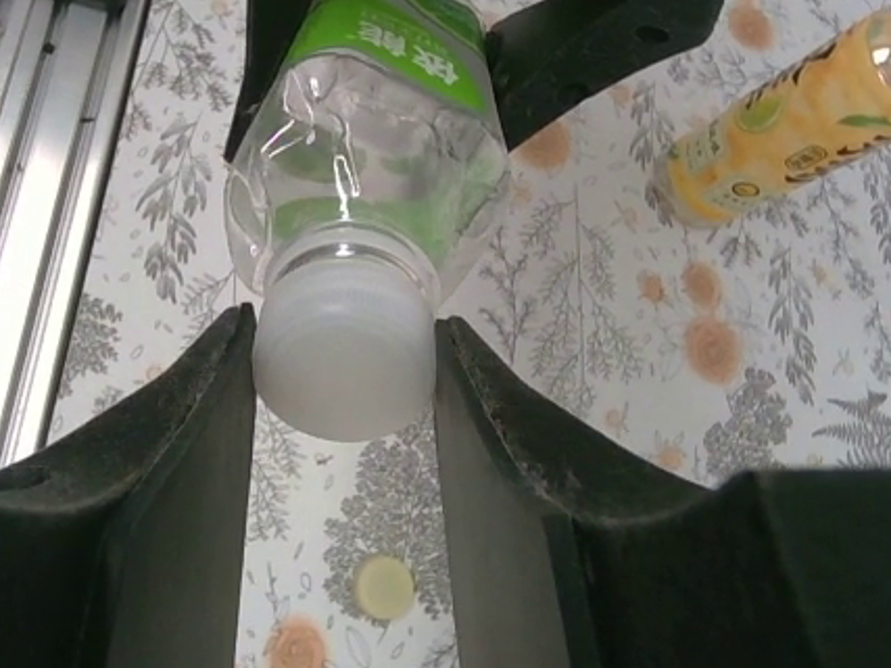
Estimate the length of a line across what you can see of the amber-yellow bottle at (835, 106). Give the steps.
Actual span ≈ 5.6 cm
Edge pixels: (811, 56), (858, 154)
Span in the image = sqrt((858 - 811)^2 + (154 - 56)^2) = 109 px
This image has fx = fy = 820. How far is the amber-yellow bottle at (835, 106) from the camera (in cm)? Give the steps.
Distance = focal length * actual span / span in the image = 820 * 5.6 / 109 = 42.1 cm
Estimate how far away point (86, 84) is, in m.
0.46
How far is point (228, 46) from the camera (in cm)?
49.5
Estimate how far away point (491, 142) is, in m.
0.18
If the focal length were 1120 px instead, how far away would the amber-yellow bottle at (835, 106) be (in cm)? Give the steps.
Distance = focal length * actual span / span in the image = 1120 * 5.6 / 109 = 57.5 cm
